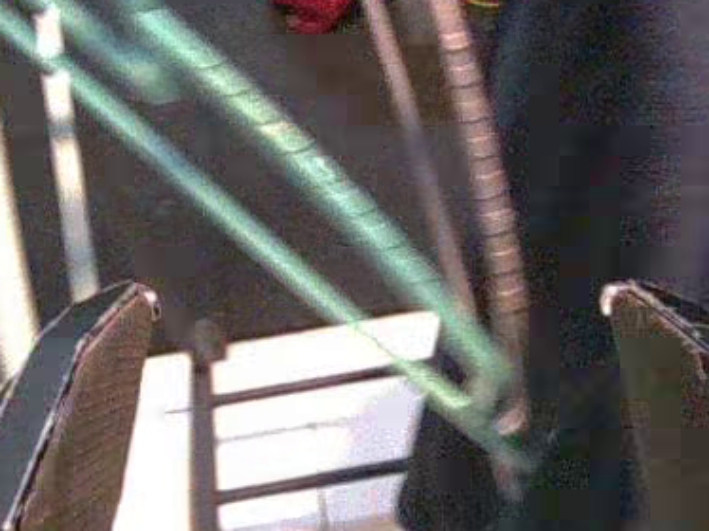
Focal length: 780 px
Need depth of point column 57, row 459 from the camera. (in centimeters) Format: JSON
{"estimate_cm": 7.6}
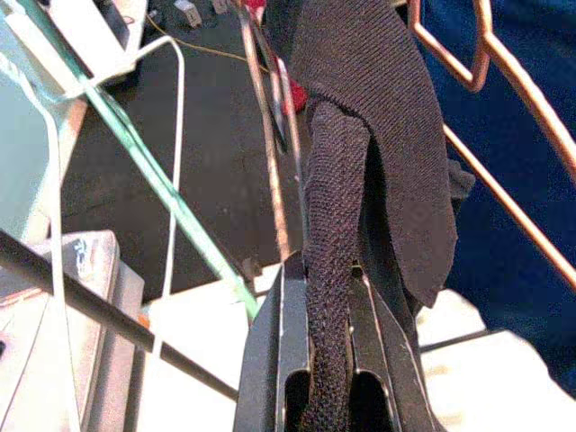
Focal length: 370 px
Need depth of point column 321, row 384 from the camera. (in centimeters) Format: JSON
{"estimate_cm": 6.6}
